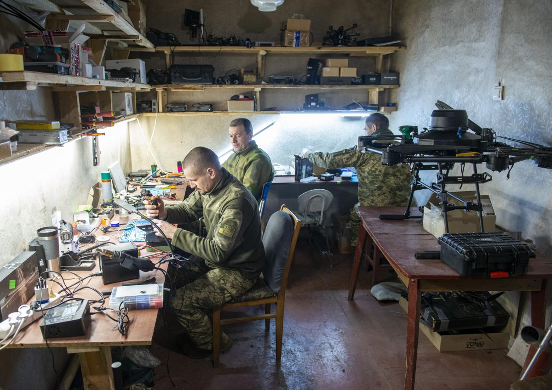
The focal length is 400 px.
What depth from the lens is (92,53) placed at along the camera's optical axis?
304 cm

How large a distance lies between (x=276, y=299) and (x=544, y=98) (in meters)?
2.15

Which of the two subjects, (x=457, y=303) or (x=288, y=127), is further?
(x=288, y=127)

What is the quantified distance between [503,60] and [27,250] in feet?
11.0

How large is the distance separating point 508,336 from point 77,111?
3263mm

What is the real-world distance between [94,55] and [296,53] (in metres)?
2.41

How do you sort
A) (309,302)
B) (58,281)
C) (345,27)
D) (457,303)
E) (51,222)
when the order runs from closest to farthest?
(58,281) → (51,222) → (457,303) → (309,302) → (345,27)

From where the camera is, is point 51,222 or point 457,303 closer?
point 51,222

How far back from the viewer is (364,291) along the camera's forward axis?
142 inches

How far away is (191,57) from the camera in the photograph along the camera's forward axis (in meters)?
4.68

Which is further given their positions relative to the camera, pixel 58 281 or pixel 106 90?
pixel 106 90

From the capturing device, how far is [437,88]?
154 inches

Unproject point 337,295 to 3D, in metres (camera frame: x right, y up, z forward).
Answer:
(0.54, -0.89, 3.52)

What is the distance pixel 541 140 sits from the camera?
2.62 metres

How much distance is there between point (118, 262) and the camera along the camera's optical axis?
1.97 meters

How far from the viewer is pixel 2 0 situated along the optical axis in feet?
6.10

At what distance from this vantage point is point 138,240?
2496mm

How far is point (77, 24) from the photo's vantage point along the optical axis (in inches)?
102

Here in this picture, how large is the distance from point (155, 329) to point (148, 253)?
0.89m

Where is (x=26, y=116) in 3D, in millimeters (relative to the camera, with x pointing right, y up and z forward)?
(-1347, 425, 2160)

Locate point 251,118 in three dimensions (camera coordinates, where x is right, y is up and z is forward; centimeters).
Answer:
(-30, 95, 496)

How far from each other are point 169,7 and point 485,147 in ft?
12.3

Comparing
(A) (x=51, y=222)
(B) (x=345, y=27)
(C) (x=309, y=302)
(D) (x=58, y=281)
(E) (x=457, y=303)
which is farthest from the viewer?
(B) (x=345, y=27)
